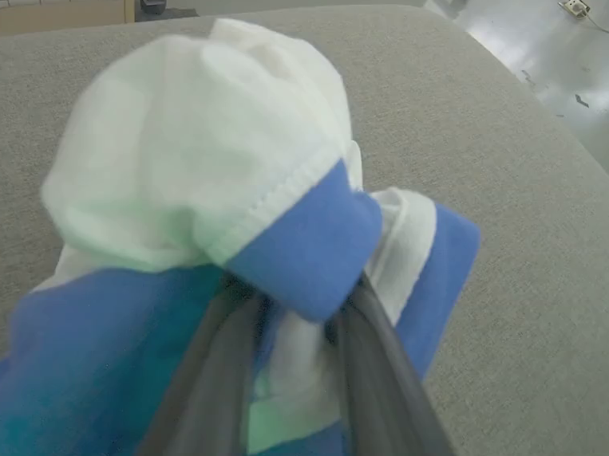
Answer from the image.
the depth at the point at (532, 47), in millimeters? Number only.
1297
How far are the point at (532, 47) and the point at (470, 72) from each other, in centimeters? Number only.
117.0
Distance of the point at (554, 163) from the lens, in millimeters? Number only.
347
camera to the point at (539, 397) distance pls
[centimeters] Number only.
22.4
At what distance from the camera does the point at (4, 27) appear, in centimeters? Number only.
60.1
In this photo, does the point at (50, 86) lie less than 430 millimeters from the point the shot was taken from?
Yes
